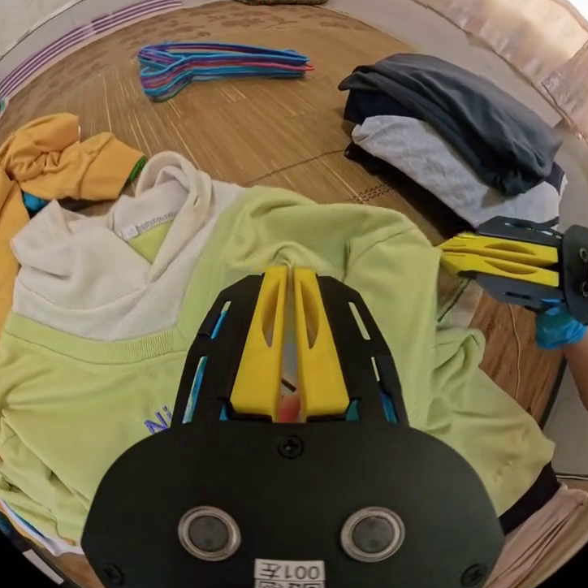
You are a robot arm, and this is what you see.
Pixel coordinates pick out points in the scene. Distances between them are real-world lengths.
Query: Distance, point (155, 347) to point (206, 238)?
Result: 11.9 centimetres
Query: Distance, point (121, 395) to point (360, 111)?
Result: 50.1 centimetres
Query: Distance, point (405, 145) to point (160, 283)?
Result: 35.1 centimetres
